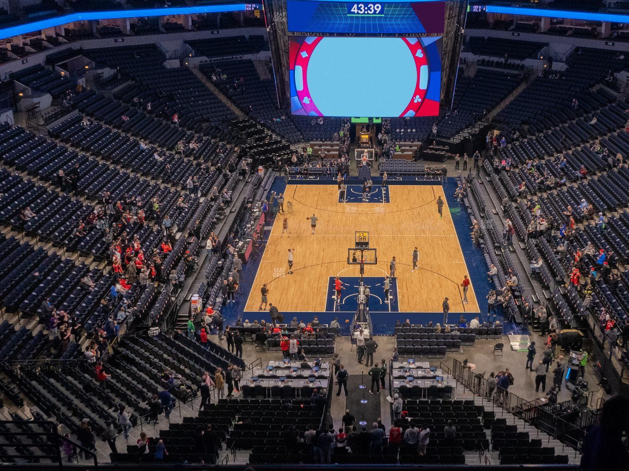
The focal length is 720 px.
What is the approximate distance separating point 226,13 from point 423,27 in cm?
1992

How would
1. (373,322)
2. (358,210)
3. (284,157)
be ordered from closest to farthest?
1. (373,322)
2. (358,210)
3. (284,157)

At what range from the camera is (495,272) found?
103 feet

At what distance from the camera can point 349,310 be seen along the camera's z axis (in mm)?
29689

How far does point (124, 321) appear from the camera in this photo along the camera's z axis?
26058 millimetres

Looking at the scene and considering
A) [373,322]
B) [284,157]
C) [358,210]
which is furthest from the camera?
[284,157]

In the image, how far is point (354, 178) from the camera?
4648cm

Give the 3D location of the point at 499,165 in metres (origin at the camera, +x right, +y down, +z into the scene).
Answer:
(11.43, -4.33, 43.76)

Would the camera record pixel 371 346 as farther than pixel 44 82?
No

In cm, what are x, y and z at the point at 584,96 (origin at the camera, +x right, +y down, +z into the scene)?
(1817, -940, 4706)

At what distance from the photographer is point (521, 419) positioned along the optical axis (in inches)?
838

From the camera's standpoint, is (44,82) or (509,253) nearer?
(509,253)

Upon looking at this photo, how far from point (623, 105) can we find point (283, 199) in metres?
21.6

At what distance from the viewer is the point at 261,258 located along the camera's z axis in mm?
34917

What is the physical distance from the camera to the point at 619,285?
87.9ft

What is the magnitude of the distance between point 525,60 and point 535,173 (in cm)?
1640

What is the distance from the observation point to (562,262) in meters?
30.3

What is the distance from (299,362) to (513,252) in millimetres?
13718

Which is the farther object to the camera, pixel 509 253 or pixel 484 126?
pixel 484 126

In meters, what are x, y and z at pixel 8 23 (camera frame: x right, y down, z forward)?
(-16.96, -11.83, 41.71)

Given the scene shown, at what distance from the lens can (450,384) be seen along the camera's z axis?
23.5 m

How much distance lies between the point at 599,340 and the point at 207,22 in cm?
4372

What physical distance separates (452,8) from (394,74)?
226 inches
